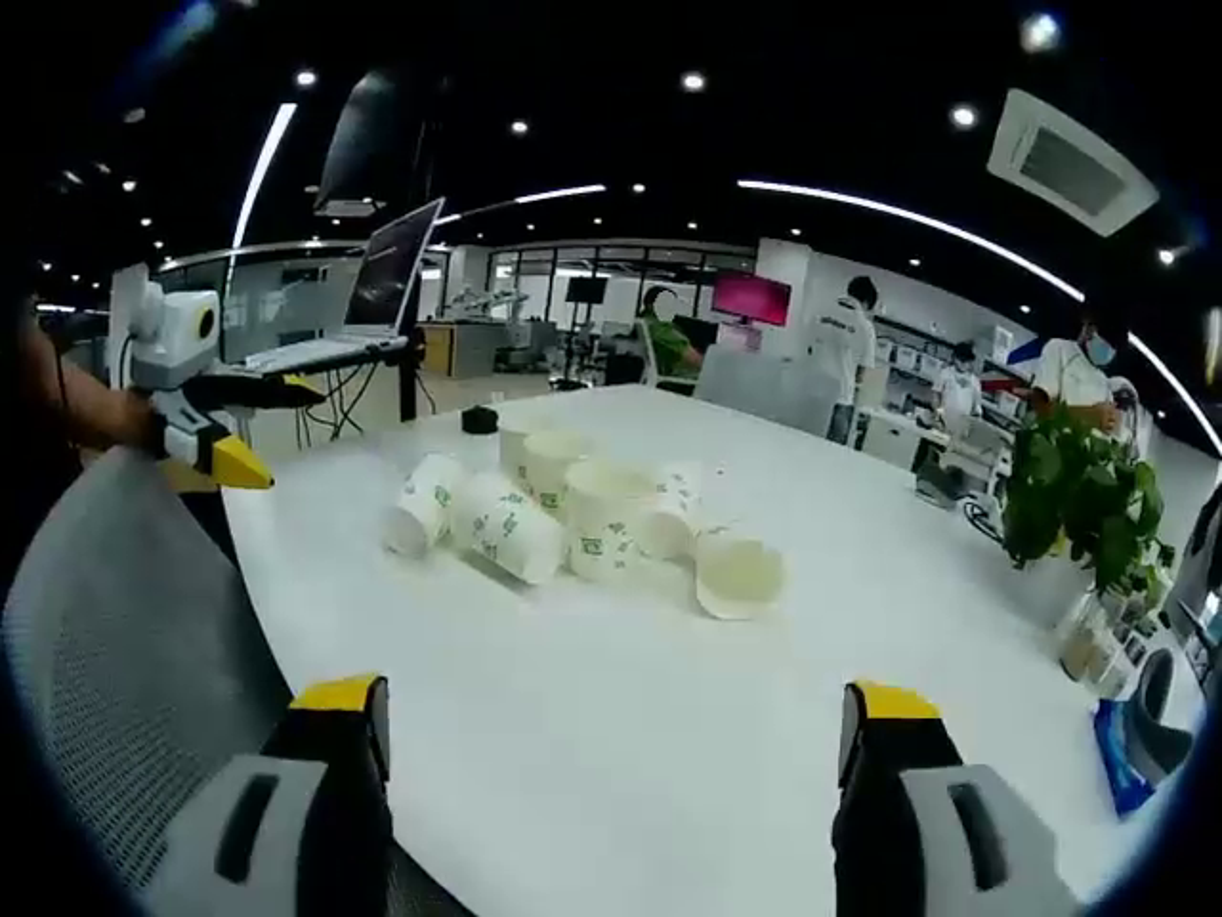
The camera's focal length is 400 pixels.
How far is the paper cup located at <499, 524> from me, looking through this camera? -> 30.2 cm
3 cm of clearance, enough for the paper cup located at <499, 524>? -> no
